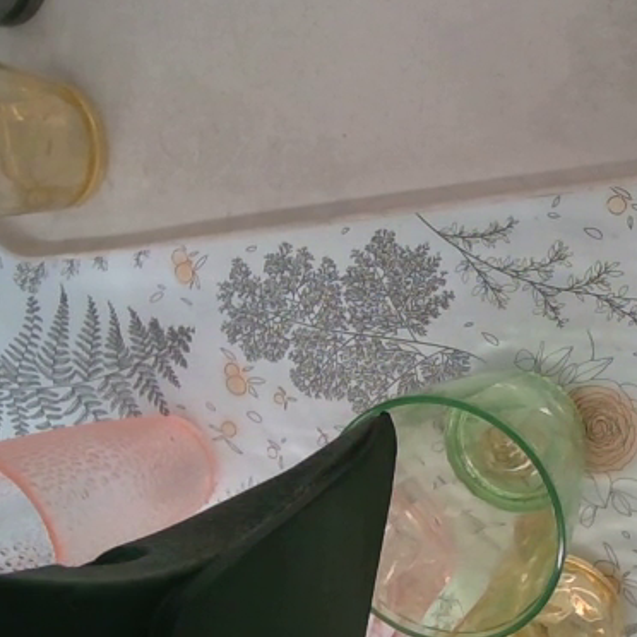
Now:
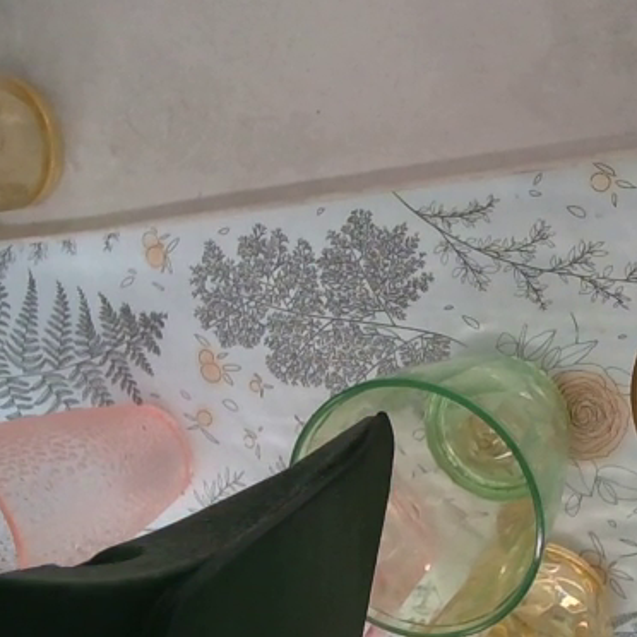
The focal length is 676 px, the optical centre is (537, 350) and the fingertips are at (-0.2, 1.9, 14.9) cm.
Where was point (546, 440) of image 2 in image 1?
[565, 454]
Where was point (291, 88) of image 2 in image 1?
[319, 112]
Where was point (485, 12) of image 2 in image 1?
[506, 42]
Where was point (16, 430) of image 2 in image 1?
[52, 441]
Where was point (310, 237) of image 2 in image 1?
[335, 255]
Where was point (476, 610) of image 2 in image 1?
[497, 618]
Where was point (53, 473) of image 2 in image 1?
[89, 482]
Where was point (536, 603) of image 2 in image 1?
[555, 612]
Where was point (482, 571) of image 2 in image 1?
[501, 580]
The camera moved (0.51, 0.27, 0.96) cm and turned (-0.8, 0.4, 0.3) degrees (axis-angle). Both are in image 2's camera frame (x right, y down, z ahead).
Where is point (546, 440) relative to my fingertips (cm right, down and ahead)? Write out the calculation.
Same point in image 1: (565, 454)
Lens distortion: small
Corrected for the turn = (565, 454) rotated by (0.8, -0.4, -0.3) degrees = (561, 444)
Disparity in x = 561 − 546 = 15 px
Pixels from centre = 561 − 537 = 24 px
Depth = (focal length × move right − pixels from centre × move ahead) / disparity = (676 × 0.51 − 24 × 0.96) / 15 = (344.76 − 23.04) / 15 = 321.72 / 15 = 21.4 cm
Right of the camera = (x − centre x) × depth / focal length = (546 − 537) × 21.4 / 676 = 0.3 cm
Down from the camera = (y − centre y) × depth / focal length = (440 − 350) × 21.4 / 676 = 2.8 cm
From the fingertips = (right, down, depth) − fingertips = (0.3, 2.8, 21.4) − (-0.2, 1.9, 14.9) = (0.5, 0.9, 6.5) cm
If I closed now, would that point be between the fingertips? no
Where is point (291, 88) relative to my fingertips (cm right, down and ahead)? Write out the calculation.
Same point in image 1: (319, 112)
Lens distortion: small
Corrected for the turn = (319, 112) rotated by (0.8, -0.4, -0.3) degrees = (311, 102)
Disparity in x = 311 − 291 = 20 px
Pixels from centre = 311 − 537 = -226 px
Depth = (focal length × move right − pixels from centre × move ahead) / disparity = (676 × 0.51 − (-226) × 0.96) / 20 = (344.76 − (-216.96)) / 20 = 561.72 / 20 = 28.1 cm
Right of the camera = (x − centre x) × depth / focal length = (291 − 537) × 28.1 / 676 = -10.2 cm
Down from the camera = (y − centre y) × depth / focal length = (88 − 350) × 28.1 / 676 = -10.9 cm
From the fingertips = (right, down, depth) − fingertips = (-10.2, -10.9, 28.1) − (-0.2, 1.9, 14.9) = (-10.0, -12.8, 13.2) cm
If I closed now, would that point be between the fingertips? no
